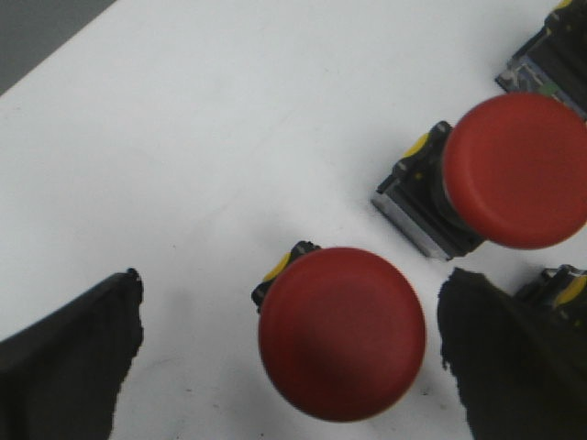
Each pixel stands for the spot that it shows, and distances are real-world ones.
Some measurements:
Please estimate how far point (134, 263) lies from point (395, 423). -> 11.5 centimetres.
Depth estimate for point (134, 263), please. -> 17.2 centimetres.
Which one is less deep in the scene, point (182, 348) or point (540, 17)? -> Point (182, 348).
